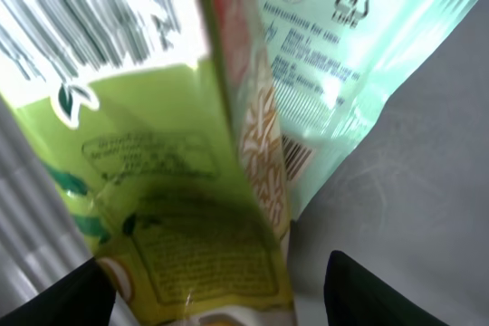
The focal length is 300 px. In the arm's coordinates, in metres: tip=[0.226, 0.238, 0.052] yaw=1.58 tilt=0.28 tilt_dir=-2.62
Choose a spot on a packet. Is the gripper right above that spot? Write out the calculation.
Packet: at (348, 45)
Spot straight below the gripper: (212, 267)
Error right in the picture: about 0.038 m
Error up in the picture: about 0.070 m
Picture right, in the arm's axes = (cos(yaw), sin(yaw)) = (cos(1.58), sin(1.58)) = (-0.009, 1.000)
Picture up, in the arm's axes = (-sin(yaw), cos(yaw)) = (-1.000, -0.009)
Move = error right * picture right + error up * picture up = 0.038 * (-0.009, 1.000) + 0.070 * (-1.000, -0.009) = (-0.070, 0.037) m
Target = tip + move = (0.226, 0.238) + (-0.070, 0.037) = (0.156, 0.275) m
Distance to move = sqrt((-0.070)^2 + 0.037^2) = 0.079 m
Lined up (within 0.02 m)? 0.079 >= 0.02, so no
